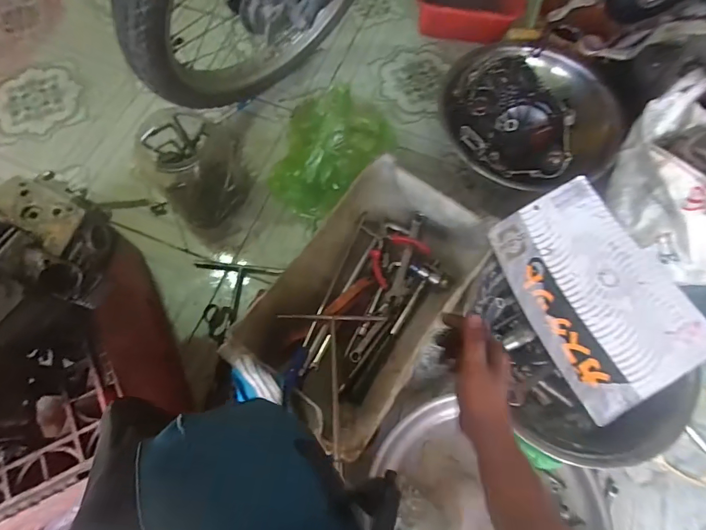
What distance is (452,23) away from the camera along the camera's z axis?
960 millimetres

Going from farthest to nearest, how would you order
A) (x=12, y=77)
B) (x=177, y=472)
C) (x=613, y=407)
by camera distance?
(x=12, y=77) → (x=613, y=407) → (x=177, y=472)

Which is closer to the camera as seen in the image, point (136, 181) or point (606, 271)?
point (606, 271)

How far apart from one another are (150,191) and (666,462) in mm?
1093

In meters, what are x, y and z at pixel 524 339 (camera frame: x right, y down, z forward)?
(0.301, 0.130, 0.686)

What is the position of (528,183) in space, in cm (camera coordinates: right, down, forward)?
(36.1, -16.7, 80.6)

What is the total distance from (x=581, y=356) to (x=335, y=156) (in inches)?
21.17

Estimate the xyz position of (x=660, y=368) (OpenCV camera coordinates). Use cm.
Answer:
(49.4, 16.5, 63.0)

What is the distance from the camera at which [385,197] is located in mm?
786

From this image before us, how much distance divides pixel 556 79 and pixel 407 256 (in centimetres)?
48.0

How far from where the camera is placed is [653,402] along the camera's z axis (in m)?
0.616

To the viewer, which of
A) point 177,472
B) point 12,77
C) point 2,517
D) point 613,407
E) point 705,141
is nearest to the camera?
point 177,472

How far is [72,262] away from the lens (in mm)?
414

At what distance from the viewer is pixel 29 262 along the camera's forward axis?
0.390 meters

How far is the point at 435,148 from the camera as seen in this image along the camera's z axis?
34.14 inches

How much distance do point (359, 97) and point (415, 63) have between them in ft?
0.607

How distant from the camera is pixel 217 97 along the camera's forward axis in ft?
2.585

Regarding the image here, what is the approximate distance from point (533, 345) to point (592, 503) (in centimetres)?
25.2

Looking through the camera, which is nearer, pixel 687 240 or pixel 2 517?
pixel 2 517

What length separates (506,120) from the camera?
0.846m

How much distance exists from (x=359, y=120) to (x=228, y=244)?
400mm

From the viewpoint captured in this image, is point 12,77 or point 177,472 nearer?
point 177,472

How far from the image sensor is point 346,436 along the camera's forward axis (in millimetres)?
631
